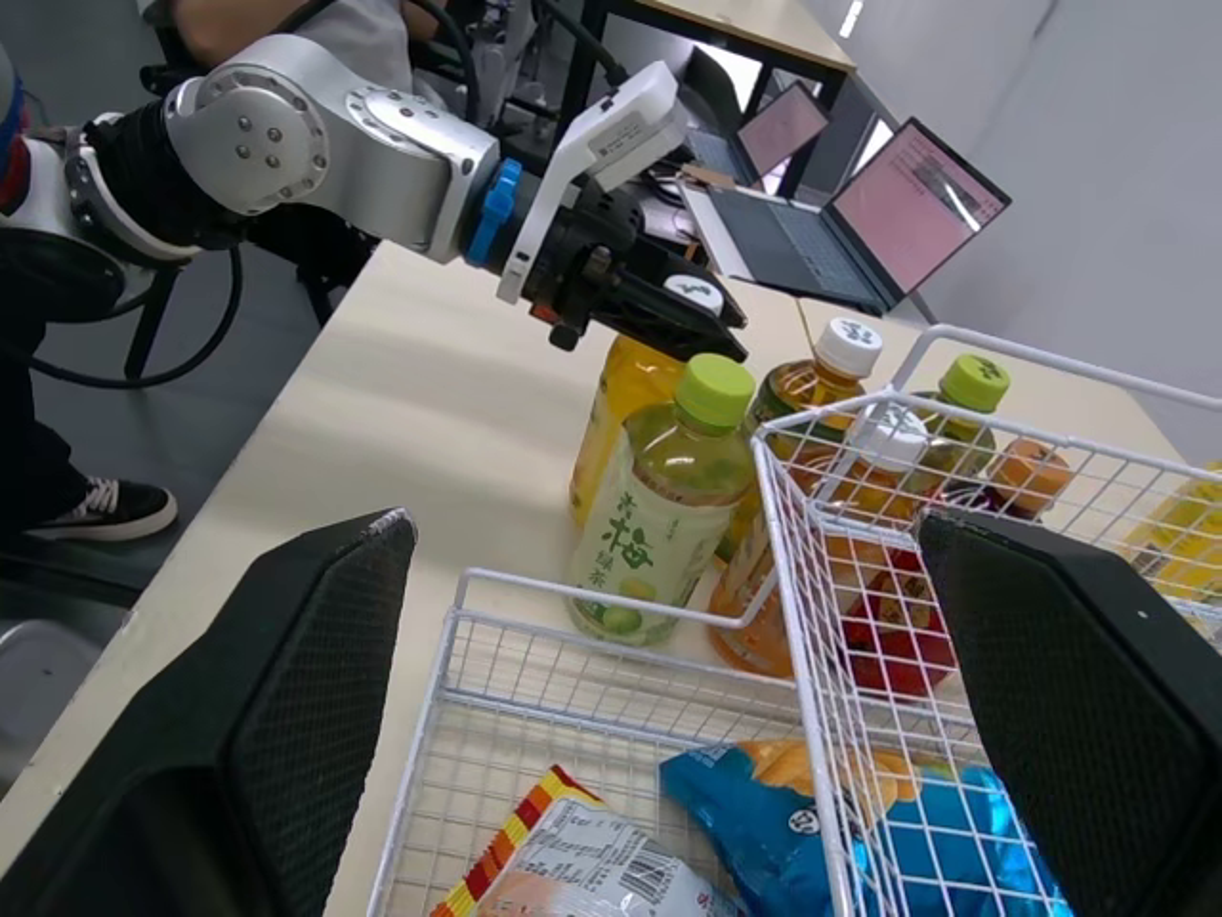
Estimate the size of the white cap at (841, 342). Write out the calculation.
Real span ≈ 2.8 cm
Opposite edges: (823, 333), (876, 360)
Apparent span = √((876 - 823)² + (360 - 333)²) = 59 px
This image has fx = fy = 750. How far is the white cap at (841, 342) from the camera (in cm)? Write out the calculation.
Distance from the camera = focal length · real span / apparent span = 750 · 2.8 / 59 = 35.6 cm
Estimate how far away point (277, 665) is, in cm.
6.2
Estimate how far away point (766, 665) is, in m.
0.375
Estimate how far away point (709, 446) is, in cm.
30.5
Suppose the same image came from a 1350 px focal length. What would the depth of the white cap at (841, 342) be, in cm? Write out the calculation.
Distance from the camera = focal length · real span / apparent span = 1350 · 2.8 / 59 = 64.1 cm
